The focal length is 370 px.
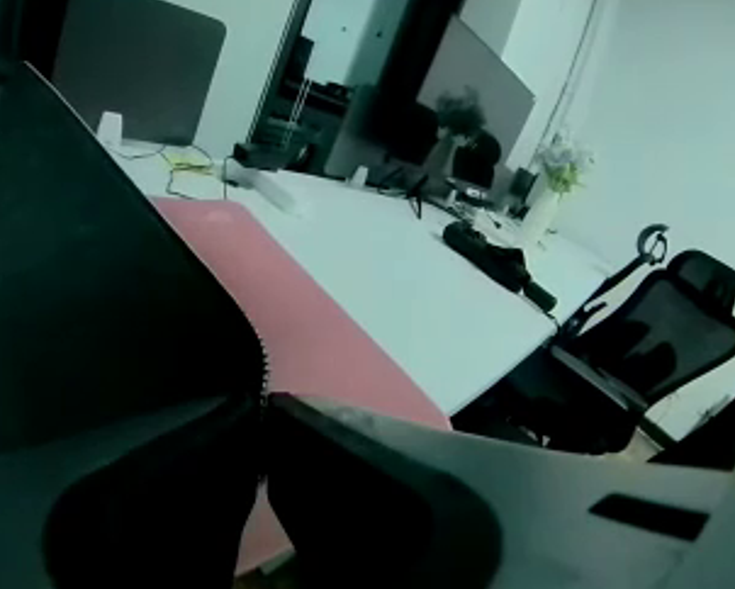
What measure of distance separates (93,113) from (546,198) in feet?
4.018

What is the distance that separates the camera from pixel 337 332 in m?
0.361

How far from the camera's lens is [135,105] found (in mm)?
461

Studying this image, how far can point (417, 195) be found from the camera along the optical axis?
3.680 feet

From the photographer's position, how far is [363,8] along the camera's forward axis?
3.436ft

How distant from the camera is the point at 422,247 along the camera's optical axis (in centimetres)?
75.1

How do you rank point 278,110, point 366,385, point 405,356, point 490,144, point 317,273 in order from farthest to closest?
point 490,144, point 278,110, point 317,273, point 405,356, point 366,385

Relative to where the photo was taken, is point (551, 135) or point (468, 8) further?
point (551, 135)

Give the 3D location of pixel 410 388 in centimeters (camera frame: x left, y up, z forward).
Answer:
(-3.9, -8.3, 34.3)

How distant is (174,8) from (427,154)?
706 millimetres

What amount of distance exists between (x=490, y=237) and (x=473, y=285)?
596mm

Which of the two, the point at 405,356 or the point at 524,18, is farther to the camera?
the point at 524,18

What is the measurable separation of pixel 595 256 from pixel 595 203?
365mm

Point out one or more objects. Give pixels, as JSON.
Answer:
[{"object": "black office chair", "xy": [646, 332]}]

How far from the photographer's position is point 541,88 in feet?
5.919

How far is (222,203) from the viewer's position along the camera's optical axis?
1.557 feet

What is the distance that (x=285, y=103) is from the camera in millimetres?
1045

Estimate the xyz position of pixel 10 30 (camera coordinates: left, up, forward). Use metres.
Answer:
(0.370, 0.278, 0.204)
